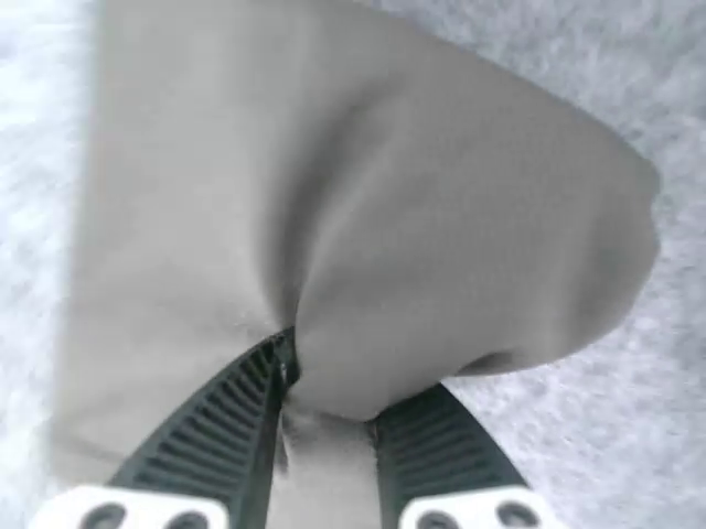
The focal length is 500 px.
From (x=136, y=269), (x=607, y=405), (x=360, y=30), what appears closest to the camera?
(x=360, y=30)

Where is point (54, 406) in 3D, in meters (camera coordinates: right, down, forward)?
(-0.125, 0.057, 0.201)

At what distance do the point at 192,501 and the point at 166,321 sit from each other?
110 mm

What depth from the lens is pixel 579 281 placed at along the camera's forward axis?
156 millimetres

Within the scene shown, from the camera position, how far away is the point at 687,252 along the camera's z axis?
6.46 inches

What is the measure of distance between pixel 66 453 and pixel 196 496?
6.47 inches

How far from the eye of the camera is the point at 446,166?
0.145m

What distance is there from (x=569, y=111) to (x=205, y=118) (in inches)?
4.11

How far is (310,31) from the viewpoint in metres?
0.134

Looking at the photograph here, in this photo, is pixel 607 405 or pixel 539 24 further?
pixel 607 405

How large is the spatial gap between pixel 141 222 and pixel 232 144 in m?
0.041

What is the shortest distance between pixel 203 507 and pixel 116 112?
12.0 cm

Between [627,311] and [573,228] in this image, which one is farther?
[627,311]

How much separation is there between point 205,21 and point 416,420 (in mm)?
116

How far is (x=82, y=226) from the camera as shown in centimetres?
16.6

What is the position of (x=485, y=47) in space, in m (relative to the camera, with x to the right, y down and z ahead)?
(0.034, -0.061, 0.141)

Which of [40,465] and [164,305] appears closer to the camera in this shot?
[164,305]

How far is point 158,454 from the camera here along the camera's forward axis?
0.085 metres

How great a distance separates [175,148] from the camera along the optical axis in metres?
0.149

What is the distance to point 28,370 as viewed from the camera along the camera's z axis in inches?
7.80

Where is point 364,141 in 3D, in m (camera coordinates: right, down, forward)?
(0.000, -0.036, 0.144)

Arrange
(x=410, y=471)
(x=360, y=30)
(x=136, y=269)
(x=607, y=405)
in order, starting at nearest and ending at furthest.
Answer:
(x=410, y=471)
(x=360, y=30)
(x=136, y=269)
(x=607, y=405)

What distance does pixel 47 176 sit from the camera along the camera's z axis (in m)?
0.165
